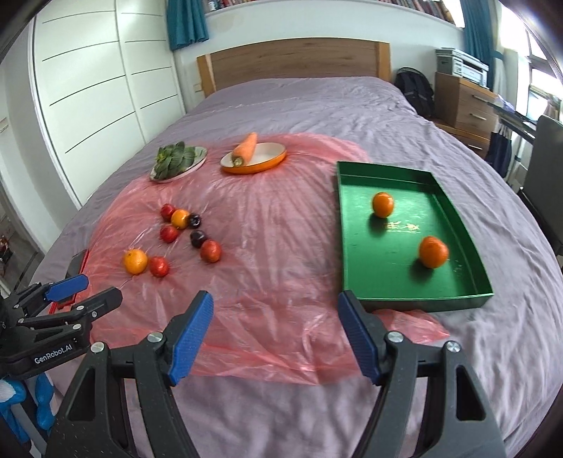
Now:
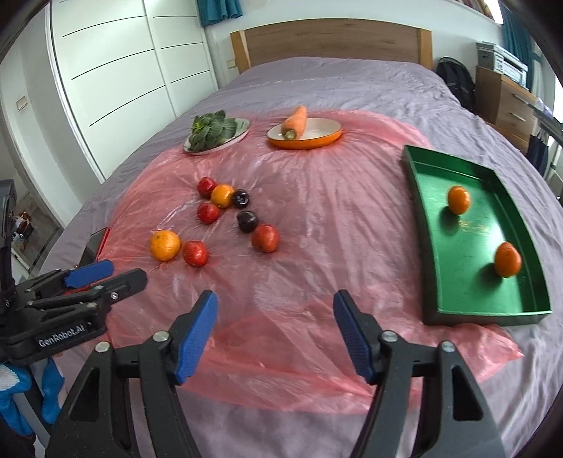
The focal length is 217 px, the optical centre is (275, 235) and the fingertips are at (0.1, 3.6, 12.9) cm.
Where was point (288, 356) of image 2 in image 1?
[222, 336]
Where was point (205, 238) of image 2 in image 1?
[166, 254]
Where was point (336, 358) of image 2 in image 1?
[260, 337]
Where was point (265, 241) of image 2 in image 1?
[209, 253]
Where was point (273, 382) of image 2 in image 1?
[211, 354]
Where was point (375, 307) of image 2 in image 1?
[289, 298]
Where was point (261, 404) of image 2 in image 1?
[203, 371]
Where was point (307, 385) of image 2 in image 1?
[236, 357]
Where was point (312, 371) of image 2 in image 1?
[239, 346]
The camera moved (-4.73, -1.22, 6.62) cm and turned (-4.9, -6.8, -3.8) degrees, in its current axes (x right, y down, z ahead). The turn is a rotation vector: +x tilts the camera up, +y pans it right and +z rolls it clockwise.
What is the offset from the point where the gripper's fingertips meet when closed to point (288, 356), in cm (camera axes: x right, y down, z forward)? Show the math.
Same point in image 1: (222, 336)
Lens distortion: significant, but it mostly cancels in the depth
Without the rotation = (222, 336) rotated by (4.9, 6.8, 3.8) degrees = (244, 310)
Shift in y = 310 - 356 = -46 px
Pixels from centre = 310 - 235 = 75 px
Depth = (focal length · move down - pixels from centre · move ahead) / shift = (217 · (-1.22) - 75 · 6.62) / (-46) = (-264.74 - 496.5) / (-46) = -761.24 / (-46) = 16.5 cm
Right of the camera ≈ 1.1 cm
Down from the camera ≈ 10.3 cm
Offset = (right, down, depth) - fingertips = (1.1, 10.3, 16.5) - (0.1, 3.6, 12.9) = (1.0, 6.7, 3.6) cm
Is that point where the fingertips would close? no
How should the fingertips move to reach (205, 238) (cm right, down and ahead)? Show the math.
Same point in image 1: (166, 254)
Lens distortion: small
Without the rotation = (166, 254) rotated by (4.9, 6.8, 3.8) degrees = (196, 229)
Shift in x = 196 - 205 = -9 px, too small to triangulate
Depth ≈ 29.0 cm
Right of the camera ≈ -9.7 cm
Down from the camera ≈ 0.3 cm
Offset = (right, down, depth) - fingertips = (-9.7, 0.3, 29.0) - (0.1, 3.6, 12.9) = (-9.8, -3.3, 16.1) cm
Is that point where the fingertips would close? no
